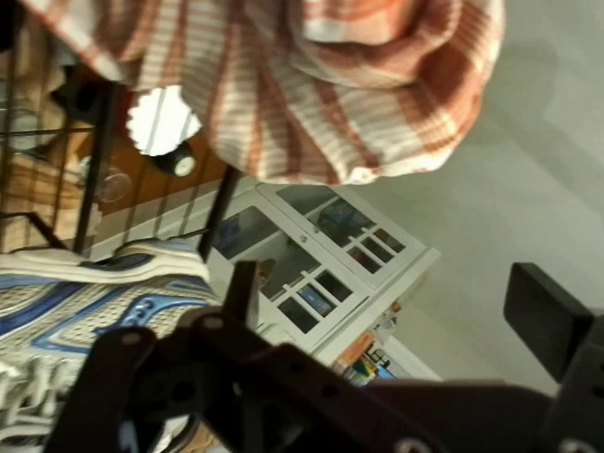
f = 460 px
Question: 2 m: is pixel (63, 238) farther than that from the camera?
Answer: no

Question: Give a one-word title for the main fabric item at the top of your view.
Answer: Cloth

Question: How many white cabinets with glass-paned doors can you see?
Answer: There is one white cabinet with glass-paned doors.

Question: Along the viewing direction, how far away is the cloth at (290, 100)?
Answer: 0.25 m

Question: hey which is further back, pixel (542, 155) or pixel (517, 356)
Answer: pixel (517, 356)

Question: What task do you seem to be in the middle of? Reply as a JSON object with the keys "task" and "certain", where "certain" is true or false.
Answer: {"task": "handling a striped cloth near a wire rack", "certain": false}

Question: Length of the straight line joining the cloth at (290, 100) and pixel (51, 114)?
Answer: 0.44 m

